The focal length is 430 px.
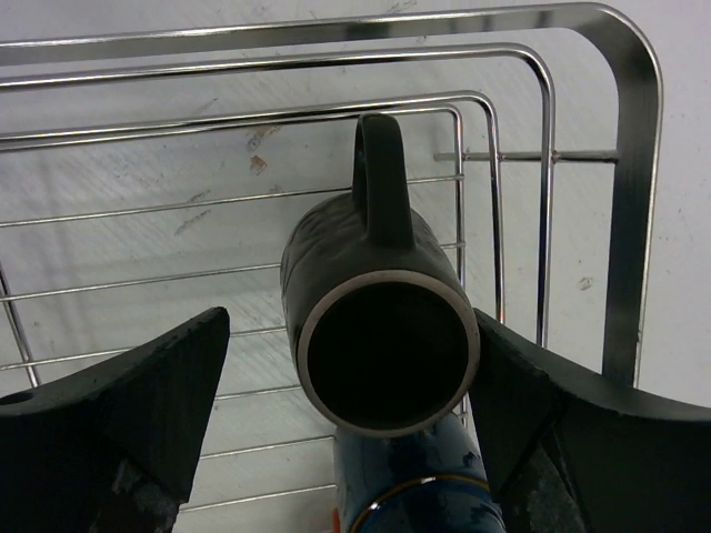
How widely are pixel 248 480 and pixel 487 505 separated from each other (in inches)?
5.65

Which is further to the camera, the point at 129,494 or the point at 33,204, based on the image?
the point at 33,204

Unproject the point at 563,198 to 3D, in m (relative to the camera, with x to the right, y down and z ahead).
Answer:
(0.100, -0.036, 0.215)

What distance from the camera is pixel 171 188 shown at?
195 mm

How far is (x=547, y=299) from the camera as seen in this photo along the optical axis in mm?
144

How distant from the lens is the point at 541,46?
0.195 metres

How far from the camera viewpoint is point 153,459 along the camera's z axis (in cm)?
9.8

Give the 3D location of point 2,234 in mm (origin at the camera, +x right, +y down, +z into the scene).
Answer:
(-162, -16, 193)

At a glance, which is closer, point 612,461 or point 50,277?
point 612,461

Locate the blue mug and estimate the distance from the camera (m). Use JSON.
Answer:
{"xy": [417, 494], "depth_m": 0.146}

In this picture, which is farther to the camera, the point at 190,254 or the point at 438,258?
the point at 190,254

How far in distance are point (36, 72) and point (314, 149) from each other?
4.67 inches

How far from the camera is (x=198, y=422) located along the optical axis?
124mm

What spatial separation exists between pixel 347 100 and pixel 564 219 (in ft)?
0.403

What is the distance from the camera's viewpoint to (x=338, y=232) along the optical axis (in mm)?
139

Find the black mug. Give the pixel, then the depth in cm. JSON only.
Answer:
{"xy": [379, 322], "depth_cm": 11.6}

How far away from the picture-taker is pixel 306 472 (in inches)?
9.45

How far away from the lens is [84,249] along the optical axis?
0.649 feet

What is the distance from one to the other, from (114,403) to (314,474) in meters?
0.184
